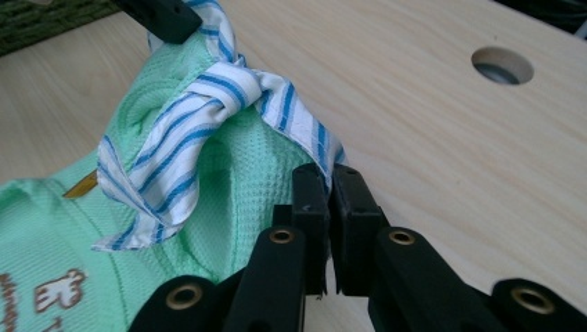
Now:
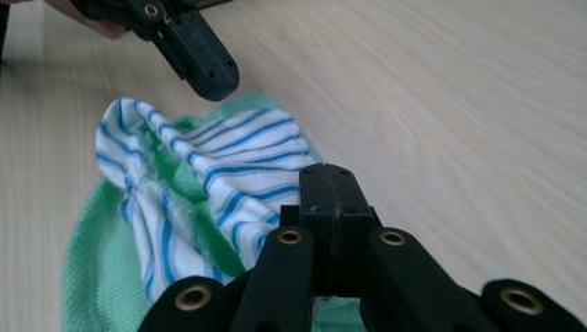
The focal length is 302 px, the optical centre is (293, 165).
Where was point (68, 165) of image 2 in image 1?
out of view
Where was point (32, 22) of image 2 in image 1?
out of view
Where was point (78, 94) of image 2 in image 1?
out of view
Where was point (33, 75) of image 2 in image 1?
out of view
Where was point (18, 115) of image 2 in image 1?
out of view
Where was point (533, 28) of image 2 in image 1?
[355, 54]
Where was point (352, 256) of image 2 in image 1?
on the gripper
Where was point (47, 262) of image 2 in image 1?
out of view
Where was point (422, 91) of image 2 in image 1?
hidden
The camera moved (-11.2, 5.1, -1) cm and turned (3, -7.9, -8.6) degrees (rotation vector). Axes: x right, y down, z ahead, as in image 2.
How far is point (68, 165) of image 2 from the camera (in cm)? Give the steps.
Same point in image 1: out of view, so can't triangulate
Estimated depth ≈ 20.4 cm
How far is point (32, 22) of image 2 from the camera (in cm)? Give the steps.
Same point in image 1: out of view, so can't triangulate
Estimated depth ≈ 32.3 cm
